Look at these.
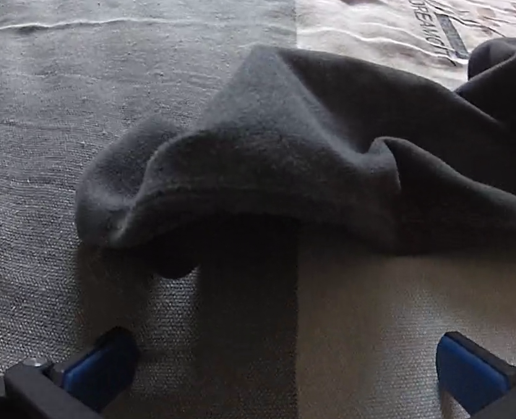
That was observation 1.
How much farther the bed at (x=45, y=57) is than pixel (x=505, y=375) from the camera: 6 inches.
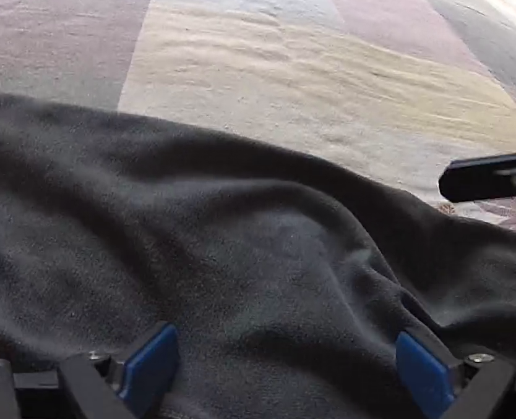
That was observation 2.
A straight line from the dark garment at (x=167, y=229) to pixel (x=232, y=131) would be 3 inches long.
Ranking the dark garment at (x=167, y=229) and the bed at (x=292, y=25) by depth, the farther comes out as the bed.
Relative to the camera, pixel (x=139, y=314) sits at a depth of 6 inches.
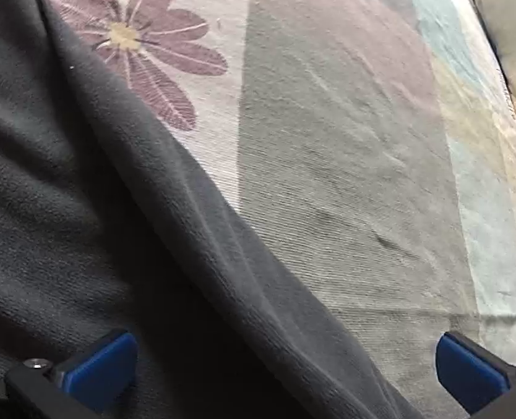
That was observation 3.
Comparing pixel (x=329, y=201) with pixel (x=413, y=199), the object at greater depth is pixel (x=413, y=199).
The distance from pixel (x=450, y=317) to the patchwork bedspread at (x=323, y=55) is 8 inches.
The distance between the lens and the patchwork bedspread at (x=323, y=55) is 12 inches.
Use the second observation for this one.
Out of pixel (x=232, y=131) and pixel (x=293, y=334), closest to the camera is pixel (x=293, y=334).
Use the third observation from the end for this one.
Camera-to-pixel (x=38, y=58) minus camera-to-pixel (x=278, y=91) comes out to 4 inches.
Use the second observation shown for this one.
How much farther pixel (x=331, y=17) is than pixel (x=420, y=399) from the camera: 11 inches.
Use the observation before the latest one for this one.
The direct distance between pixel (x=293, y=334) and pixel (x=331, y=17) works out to 13 inches.
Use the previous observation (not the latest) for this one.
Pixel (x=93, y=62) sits 10 inches from the camera.
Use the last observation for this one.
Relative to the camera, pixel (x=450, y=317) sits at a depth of 12 inches.
